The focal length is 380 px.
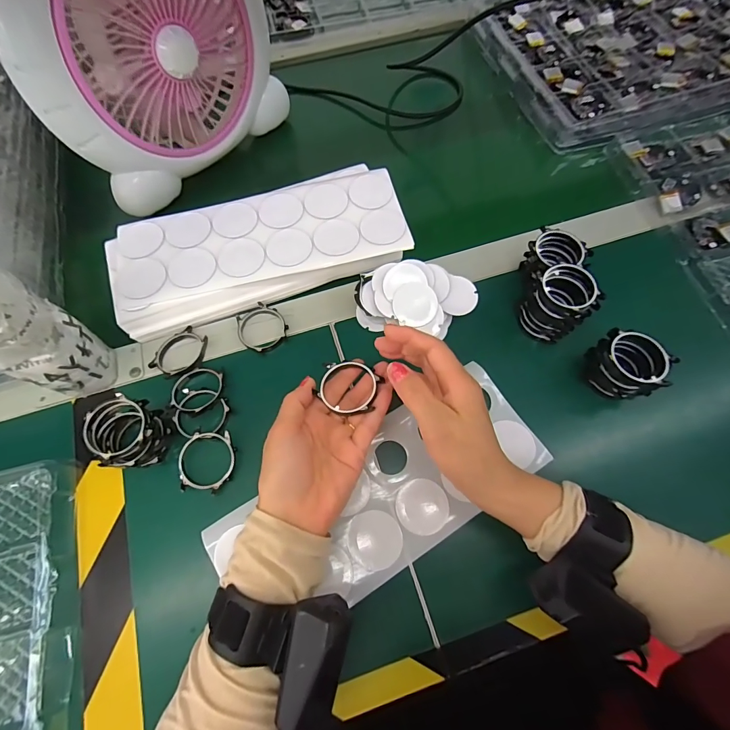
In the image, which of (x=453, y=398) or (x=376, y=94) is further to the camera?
(x=376, y=94)

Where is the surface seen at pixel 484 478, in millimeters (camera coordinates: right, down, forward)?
(80, 76, 257)

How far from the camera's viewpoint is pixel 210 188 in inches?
18.70

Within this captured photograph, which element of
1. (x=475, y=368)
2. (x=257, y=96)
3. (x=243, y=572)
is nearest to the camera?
(x=243, y=572)

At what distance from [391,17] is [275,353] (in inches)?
22.77

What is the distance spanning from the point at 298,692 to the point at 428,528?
0.453 ft

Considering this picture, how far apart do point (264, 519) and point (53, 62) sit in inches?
16.37

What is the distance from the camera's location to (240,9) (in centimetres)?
39.3

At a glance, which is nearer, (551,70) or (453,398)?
(453,398)

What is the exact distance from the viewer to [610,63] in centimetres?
50.6

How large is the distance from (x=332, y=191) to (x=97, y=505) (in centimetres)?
36.2

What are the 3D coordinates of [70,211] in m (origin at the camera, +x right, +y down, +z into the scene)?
(-0.350, -0.182, 0.457)

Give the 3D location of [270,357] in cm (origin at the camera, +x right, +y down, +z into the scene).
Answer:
(-9.1, -0.7, 36.9)

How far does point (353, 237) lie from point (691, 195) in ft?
1.26

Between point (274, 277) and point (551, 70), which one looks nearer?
point (274, 277)

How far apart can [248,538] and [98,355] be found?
0.22 meters

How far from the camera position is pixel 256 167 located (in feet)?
1.66

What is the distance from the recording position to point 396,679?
0.902 feet

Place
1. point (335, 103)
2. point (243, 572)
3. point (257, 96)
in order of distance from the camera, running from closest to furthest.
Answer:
point (243, 572) < point (257, 96) < point (335, 103)

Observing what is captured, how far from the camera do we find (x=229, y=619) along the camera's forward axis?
0.24 m

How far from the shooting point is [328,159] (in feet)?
1.76

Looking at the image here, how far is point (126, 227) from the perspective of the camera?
15.10 inches

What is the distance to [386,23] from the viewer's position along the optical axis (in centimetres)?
58.6
